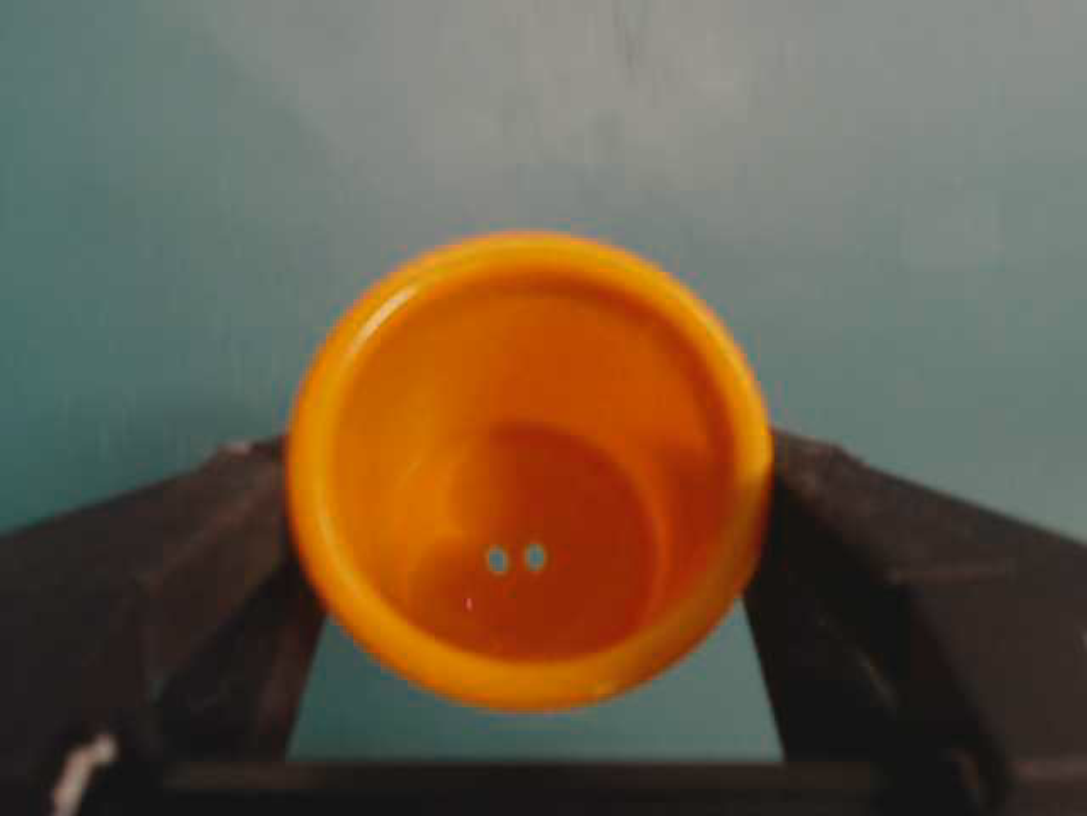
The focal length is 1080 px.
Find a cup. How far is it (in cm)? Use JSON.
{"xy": [529, 468], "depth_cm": 15.7}
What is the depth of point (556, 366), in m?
0.15
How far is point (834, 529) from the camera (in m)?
0.10
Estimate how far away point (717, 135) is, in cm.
27.7
